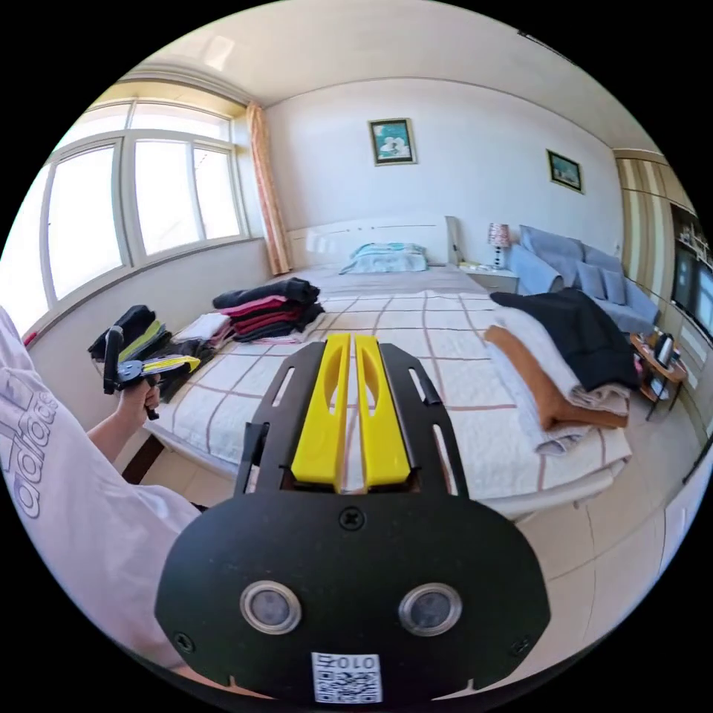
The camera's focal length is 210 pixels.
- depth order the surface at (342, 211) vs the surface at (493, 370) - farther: surface at (342, 211)
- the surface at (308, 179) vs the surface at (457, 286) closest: surface at (457, 286)
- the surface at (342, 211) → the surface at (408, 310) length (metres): 1.97
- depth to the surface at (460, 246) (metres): 1.99
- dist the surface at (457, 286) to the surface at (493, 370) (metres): 0.95
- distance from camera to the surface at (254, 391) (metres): 0.54
